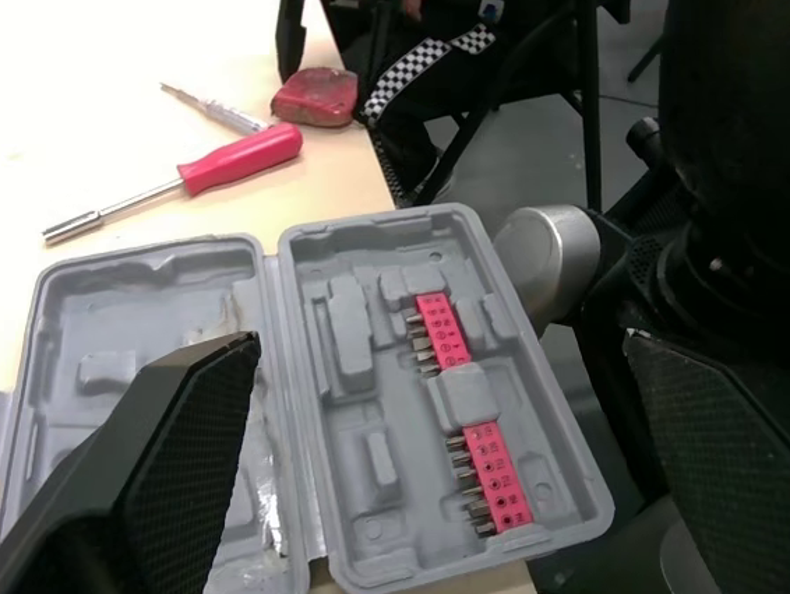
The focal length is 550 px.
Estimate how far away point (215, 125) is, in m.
0.415
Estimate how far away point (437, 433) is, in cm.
25.6
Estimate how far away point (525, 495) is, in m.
0.237
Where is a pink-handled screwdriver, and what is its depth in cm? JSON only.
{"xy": [274, 146], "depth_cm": 37.2}
